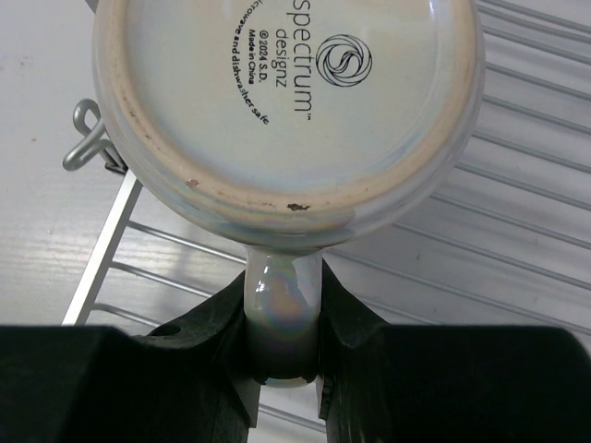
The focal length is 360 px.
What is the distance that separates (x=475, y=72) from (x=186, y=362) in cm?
8.2

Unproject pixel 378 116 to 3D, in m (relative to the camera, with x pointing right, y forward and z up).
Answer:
(0.016, 0.079, 0.022)

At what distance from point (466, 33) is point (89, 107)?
136 millimetres

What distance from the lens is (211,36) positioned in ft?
0.260

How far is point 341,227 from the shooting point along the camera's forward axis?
76 millimetres

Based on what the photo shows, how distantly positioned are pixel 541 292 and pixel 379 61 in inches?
9.47

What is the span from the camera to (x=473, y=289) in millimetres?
248

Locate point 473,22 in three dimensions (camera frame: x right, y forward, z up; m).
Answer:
(0.039, 0.082, 0.045)

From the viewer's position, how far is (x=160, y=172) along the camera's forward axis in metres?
0.073

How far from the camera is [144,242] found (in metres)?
0.248

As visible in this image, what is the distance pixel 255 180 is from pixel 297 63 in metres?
0.029

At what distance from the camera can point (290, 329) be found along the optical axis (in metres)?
0.092

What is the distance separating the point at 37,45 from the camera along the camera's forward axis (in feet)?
0.885

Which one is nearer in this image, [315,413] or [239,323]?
[239,323]

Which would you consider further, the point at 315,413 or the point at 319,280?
the point at 315,413

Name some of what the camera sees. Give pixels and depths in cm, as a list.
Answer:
- rack [526, 240]: 25.5 cm
- white mug [287, 102]: 7.9 cm

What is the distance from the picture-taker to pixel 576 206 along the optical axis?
0.851ft

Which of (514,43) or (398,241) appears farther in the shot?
(514,43)
